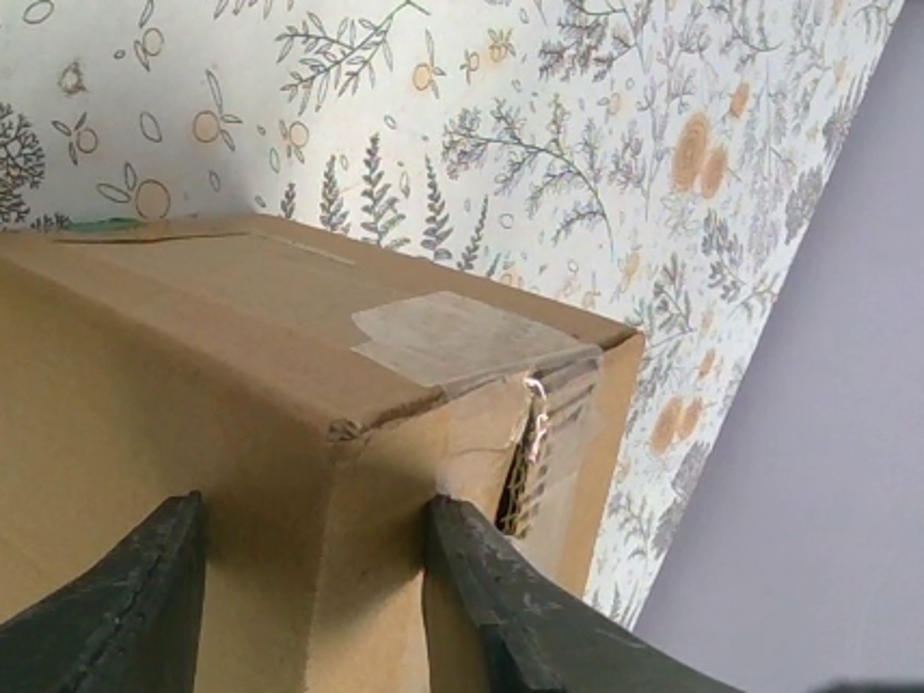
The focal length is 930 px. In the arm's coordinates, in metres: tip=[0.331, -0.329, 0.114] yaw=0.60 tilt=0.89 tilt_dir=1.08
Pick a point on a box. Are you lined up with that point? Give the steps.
Box: at (260, 361)
Spot straight below the gripper: (323, 515)
Gap right in the image: about -0.003 m
Gap up in the image: about 0.025 m
Image right, in the arm's axes = (cos(yaw), sin(yaw)) = (cos(0.60), sin(0.60)) = (0.825, 0.565)
Image up, in the arm's axes = (-sin(yaw), cos(yaw)) = (-0.565, 0.825)
Move = gap right * image right + gap up * image up = -0.003 * (0.825, 0.565) + 0.025 * (-0.565, 0.825) = (-0.017, 0.019) m
New position = tip + move = (0.331, -0.329) + (-0.017, 0.019) = (0.314, -0.310) m
Length of the move = sqrt((-0.017)^2 + 0.019^2) = 0.025 m
Lined up (within 0.02 m)? 0.025 >= 0.02, so no
